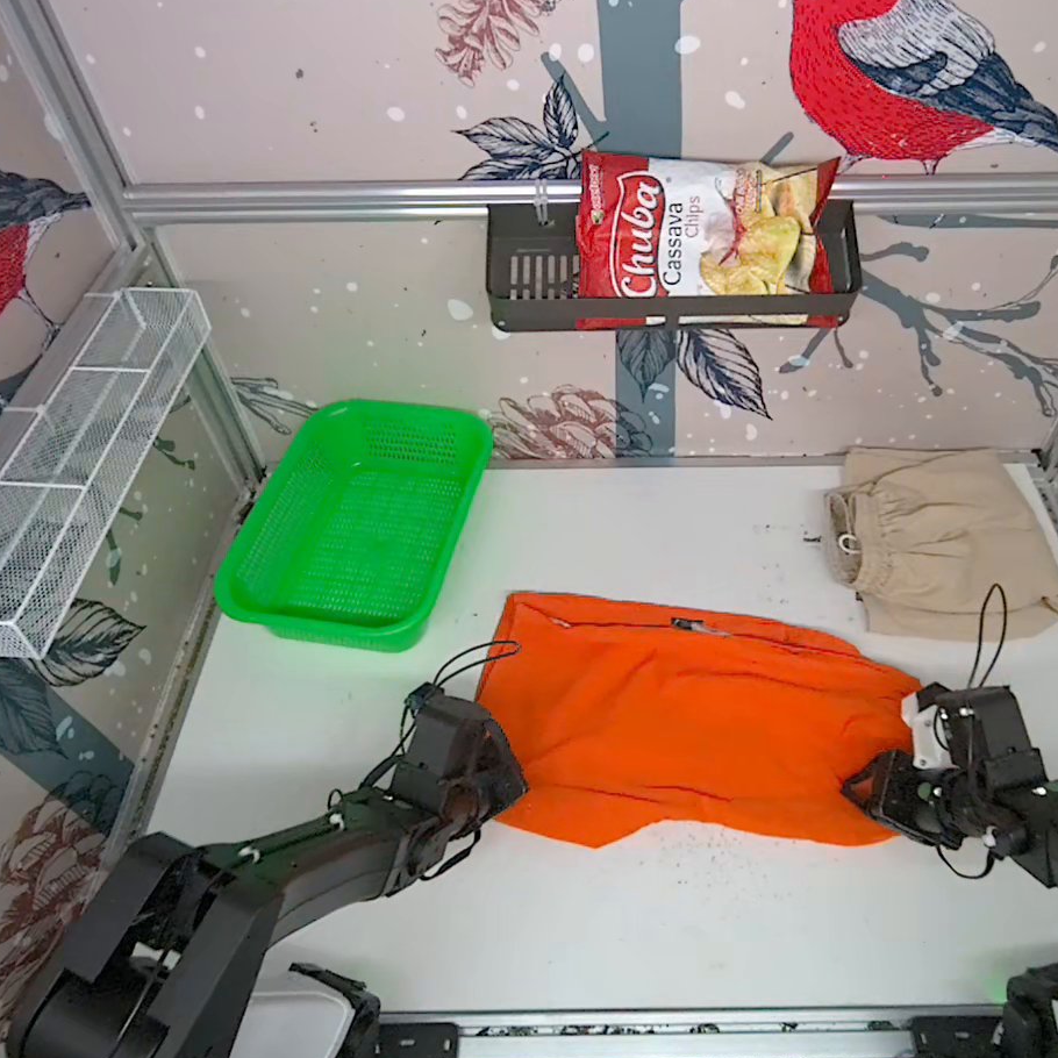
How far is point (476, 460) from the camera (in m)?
1.11
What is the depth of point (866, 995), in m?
0.81
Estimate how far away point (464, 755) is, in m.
0.75
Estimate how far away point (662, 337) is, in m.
1.13
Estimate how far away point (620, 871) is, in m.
0.86
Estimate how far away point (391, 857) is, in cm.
62.5
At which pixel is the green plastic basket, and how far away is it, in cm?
(356, 538), 115.0 cm
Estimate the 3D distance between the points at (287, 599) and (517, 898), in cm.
48.7
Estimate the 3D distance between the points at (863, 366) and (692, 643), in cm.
46.4
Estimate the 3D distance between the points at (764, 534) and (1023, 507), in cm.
35.4
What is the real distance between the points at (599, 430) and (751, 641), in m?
0.41
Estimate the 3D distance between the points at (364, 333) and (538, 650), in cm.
48.3
